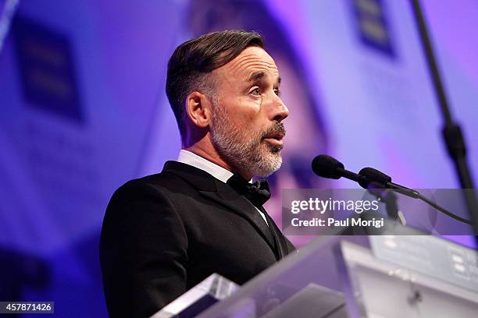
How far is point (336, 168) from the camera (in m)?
3.832
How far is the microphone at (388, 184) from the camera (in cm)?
376.4
